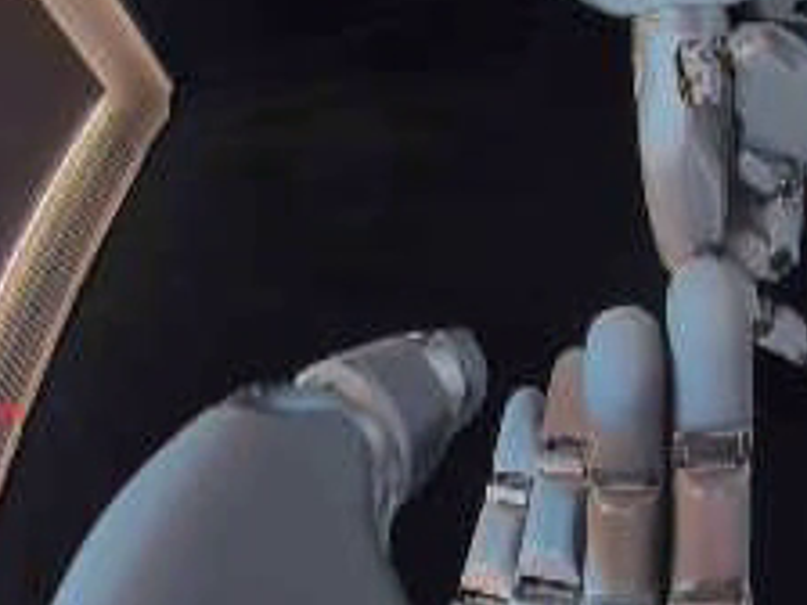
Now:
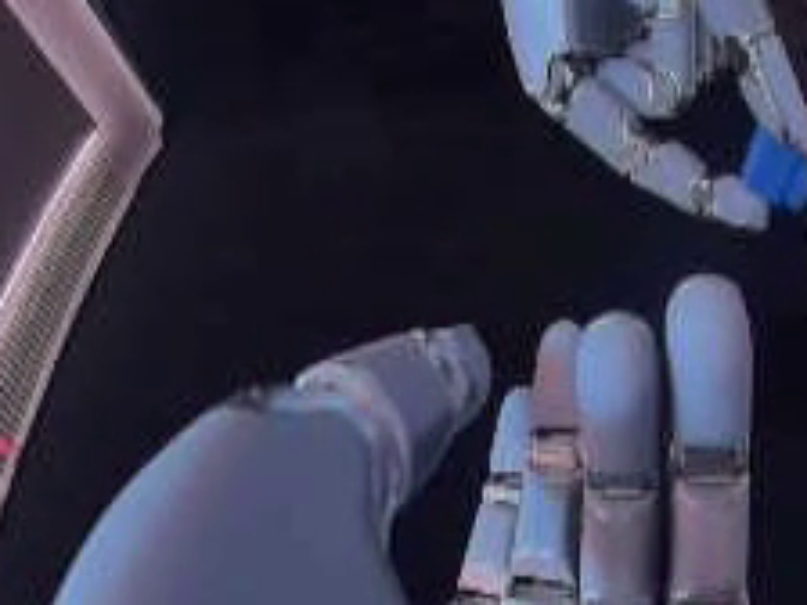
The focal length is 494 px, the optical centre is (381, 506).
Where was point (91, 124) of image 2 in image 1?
[100, 90]
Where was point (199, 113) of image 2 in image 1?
[209, 82]
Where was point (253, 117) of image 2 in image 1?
[262, 88]
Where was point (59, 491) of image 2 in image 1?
[64, 456]
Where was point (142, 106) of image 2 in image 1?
[152, 74]
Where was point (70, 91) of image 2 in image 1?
[79, 58]
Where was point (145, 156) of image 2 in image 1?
[154, 124]
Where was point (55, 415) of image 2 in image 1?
[61, 381]
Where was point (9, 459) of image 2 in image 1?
[13, 425]
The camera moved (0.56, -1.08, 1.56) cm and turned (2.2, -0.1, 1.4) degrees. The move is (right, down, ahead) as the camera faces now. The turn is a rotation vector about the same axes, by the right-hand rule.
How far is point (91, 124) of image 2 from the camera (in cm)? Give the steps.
In image 1: (100, 90)
Lens distortion: too large to triangulate
Depth by eye ≈ 135.3 cm
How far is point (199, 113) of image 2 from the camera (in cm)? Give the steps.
In image 1: (209, 82)
Lens distortion: too large to triangulate
Depth by eye ≈ 148.5 cm
